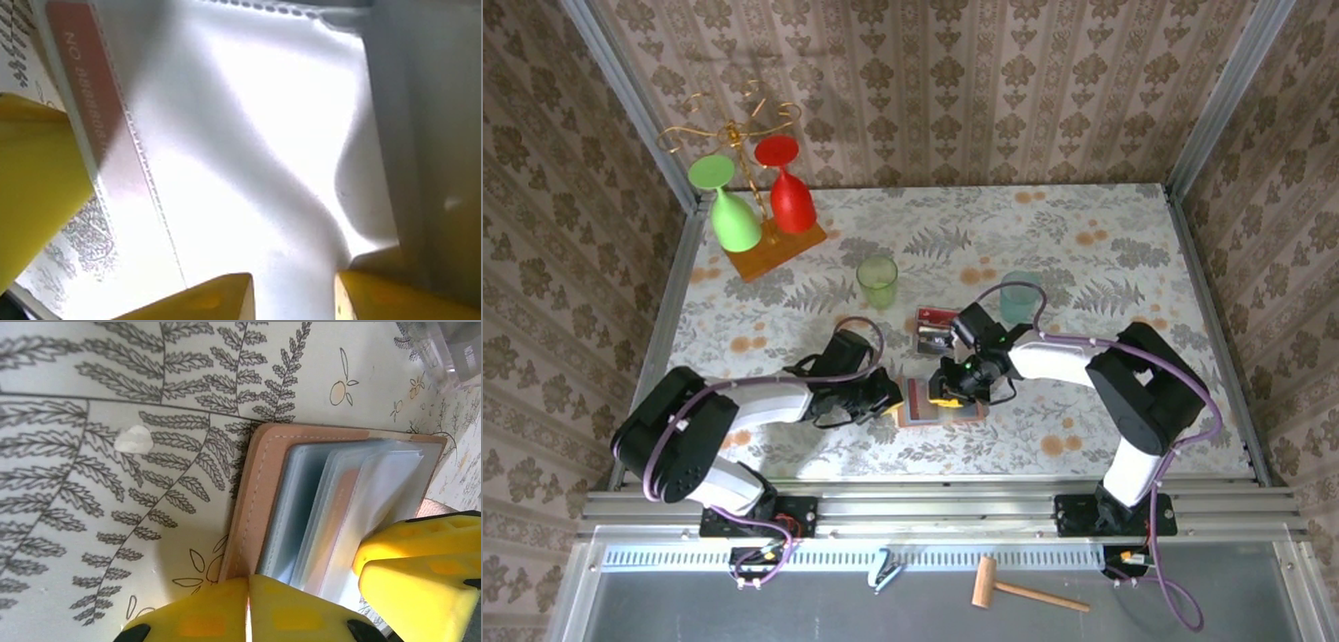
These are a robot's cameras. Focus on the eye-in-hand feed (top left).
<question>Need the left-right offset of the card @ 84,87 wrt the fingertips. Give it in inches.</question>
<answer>1.7 in to the left to line up with the card @ 84,87.</answer>
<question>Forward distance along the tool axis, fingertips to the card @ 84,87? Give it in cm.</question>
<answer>Something like 3.2 cm.</answer>
